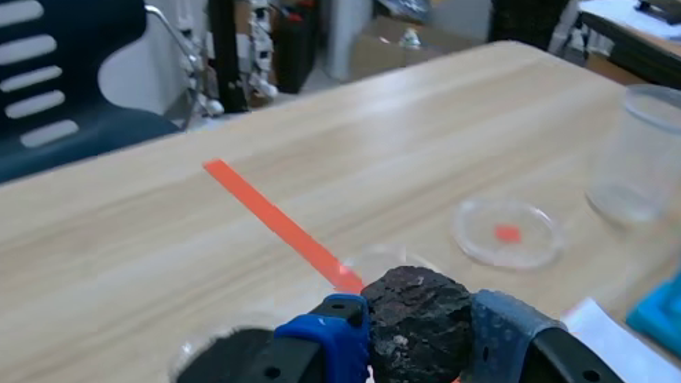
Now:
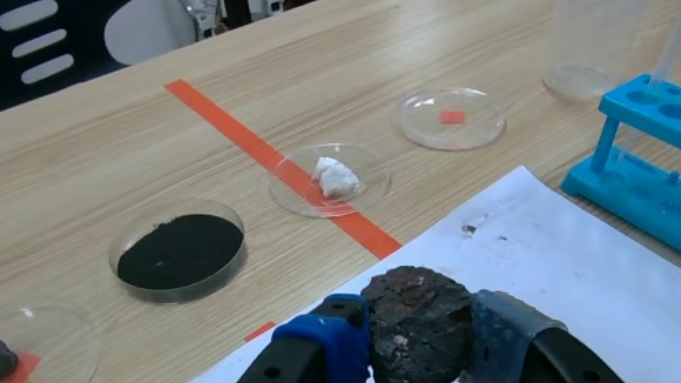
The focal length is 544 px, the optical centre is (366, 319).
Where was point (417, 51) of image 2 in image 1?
[459, 152]
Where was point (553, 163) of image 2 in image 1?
[613, 293]
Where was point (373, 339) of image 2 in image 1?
moved
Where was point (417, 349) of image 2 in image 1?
moved
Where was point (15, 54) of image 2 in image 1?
[4, 88]
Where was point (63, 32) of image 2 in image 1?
[58, 69]
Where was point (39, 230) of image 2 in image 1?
[78, 336]
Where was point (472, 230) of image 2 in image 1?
hidden
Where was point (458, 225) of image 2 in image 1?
hidden
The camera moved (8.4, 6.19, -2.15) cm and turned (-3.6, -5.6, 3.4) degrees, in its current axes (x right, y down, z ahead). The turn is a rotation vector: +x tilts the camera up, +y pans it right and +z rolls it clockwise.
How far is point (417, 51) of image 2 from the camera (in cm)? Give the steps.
Match in image 1: (459, 152)
Lens distortion: small
Corrected for the turn = (459, 152) rotated by (3.6, 5.6, -3.4) degrees = (506, 103)
Disparity in x = 506 − 417 = 89 px
Pixels from centre = 506 − 366 = 140 px
Depth = (focal length × move right − pixels from centre × move ahead) ÷ disparity = (544 × 8.4 − 140 × (-2.15)) ÷ 89 = (4569.6 − (-301)) ÷ 89 = 4870.6 ÷ 89 = 54.7 cm
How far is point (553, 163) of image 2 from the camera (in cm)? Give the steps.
Match in image 1: (613, 293)
Lens distortion: small
Corrected for the turn = (613, 293) rotated by (3.6, 5.6, -3.4) degrees = (679, 239)
Disparity in x = 679 − 553 = 126 px
Pixels from centre = 679 − 366 = 313 px
Depth = (focal length × move right − pixels from centre × move ahead) ÷ disparity = (544 × 8.4 − 313 × (-2.15)) ÷ 126 = (4569.6 − (-672.95)) ÷ 126 = 5242.55 ÷ 126 = 41.6 cm
